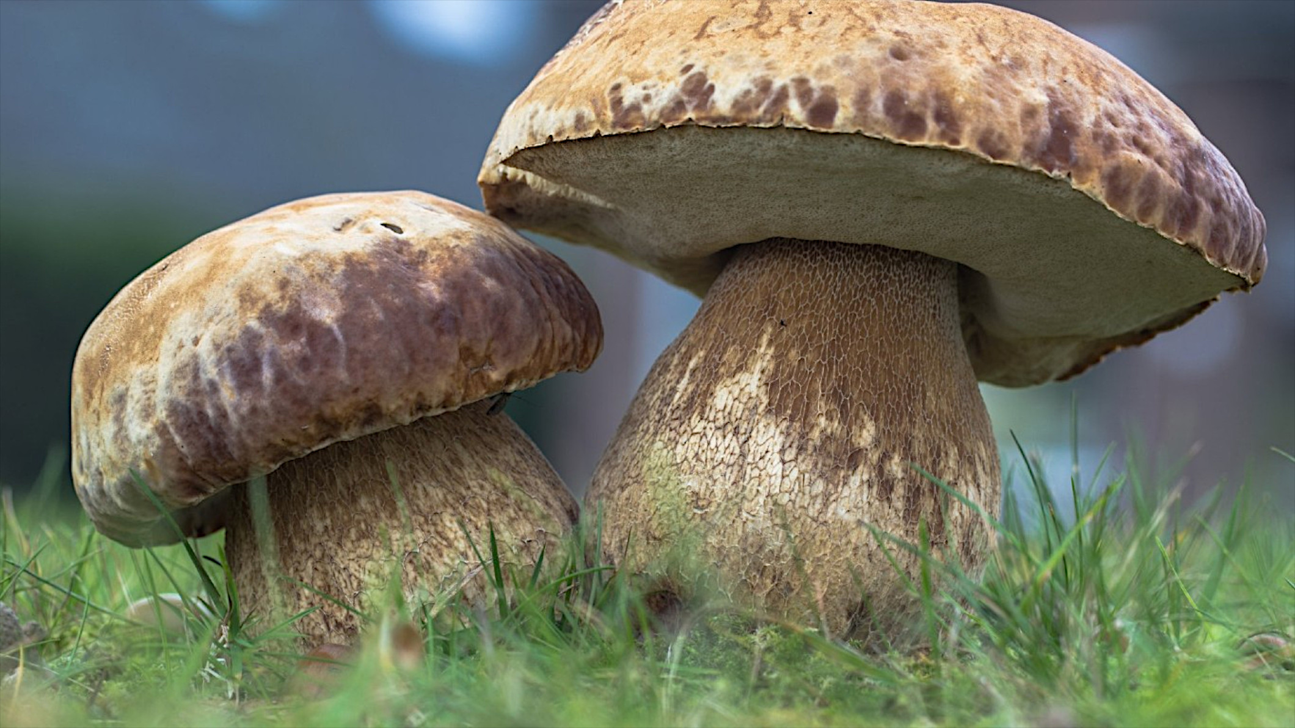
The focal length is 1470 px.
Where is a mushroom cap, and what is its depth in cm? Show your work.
Position in the image: (308, 347)
Endpoints: (76, 429), (557, 258)
Size in the image = √((557 - 76)² + (429 - 258)²) = 510 px
Actual size ≈ 9.4 cm
Distance from the camera = focal length · actual size / size in the image = 1470 · 9.4 / 510 = 27.1 cm
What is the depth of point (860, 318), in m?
0.30
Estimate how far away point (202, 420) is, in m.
0.26
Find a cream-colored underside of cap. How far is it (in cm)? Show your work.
Position in the image: (882, 200)
Endpoints: (514, 158), (1239, 283)
Size in the image = √((1239 - 514)² + (283 - 158)²) = 736 px
Actual size ≈ 14.2 cm
Distance from the camera = focal length · actual size / size in the image = 1470 · 14.2 / 736 = 28.4 cm
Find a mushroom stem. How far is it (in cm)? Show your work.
Position in the image: (806, 436)
Endpoints: (654, 584), (957, 285)
Size in the image = √((957 - 654)² + (584 - 285)²) = 426 px
Actual size ≈ 8.6 cm
Distance from the camera = focal length · actual size / size in the image = 1470 · 8.6 / 426 = 29.7 cm
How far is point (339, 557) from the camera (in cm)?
29.3
